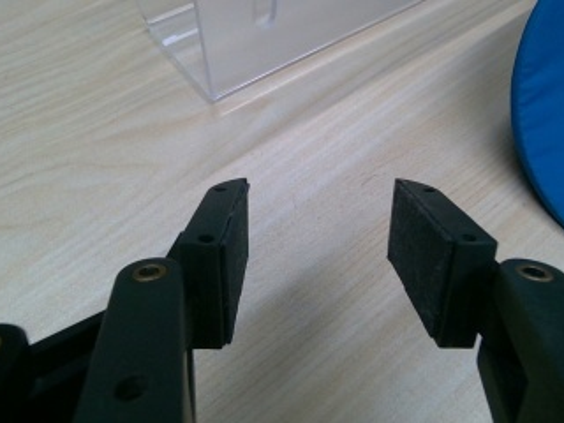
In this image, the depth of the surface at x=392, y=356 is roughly 4.9 inches.
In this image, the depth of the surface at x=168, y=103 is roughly 7.1 inches.
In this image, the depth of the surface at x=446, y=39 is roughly 8.0 inches.
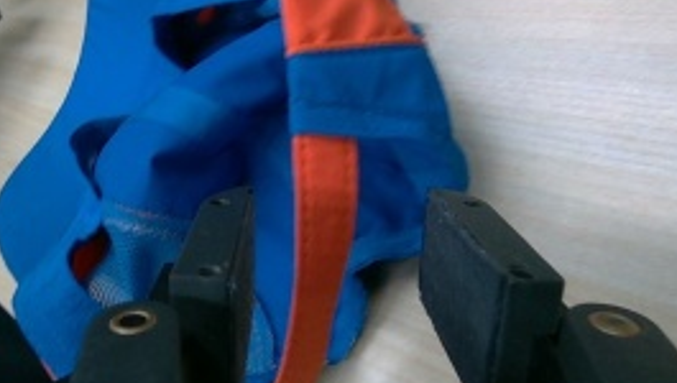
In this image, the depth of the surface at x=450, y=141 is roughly 5.8 inches.
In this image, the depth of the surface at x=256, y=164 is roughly 7.5 inches.
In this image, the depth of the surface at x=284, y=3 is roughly 5.2 inches.
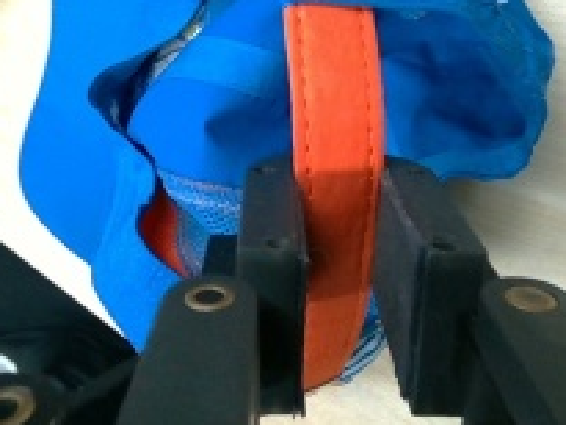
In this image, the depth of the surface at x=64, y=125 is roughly 11.1 inches.
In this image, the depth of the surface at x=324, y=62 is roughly 3.8 inches.
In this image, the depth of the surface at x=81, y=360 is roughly 15.2 inches.
